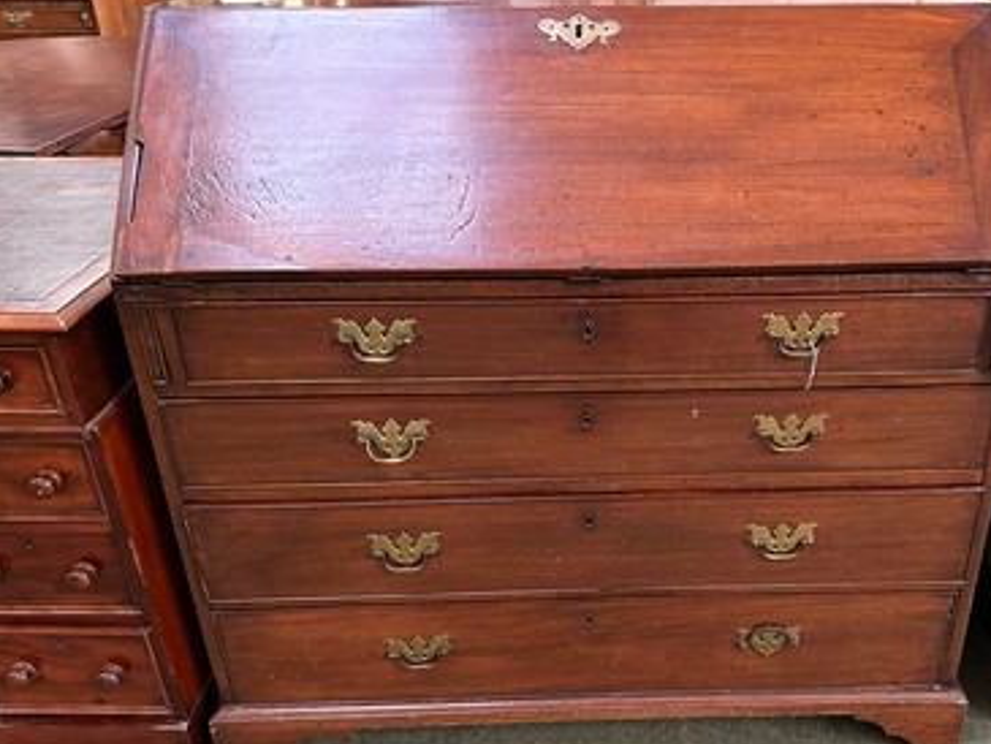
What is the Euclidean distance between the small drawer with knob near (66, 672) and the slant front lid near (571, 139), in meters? I'd say 1.09 m.
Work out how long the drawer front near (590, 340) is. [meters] 1.06 m or so.
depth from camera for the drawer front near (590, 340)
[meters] I'd estimate 1.70 m.
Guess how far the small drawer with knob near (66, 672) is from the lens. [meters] Maybe 1.92 m.
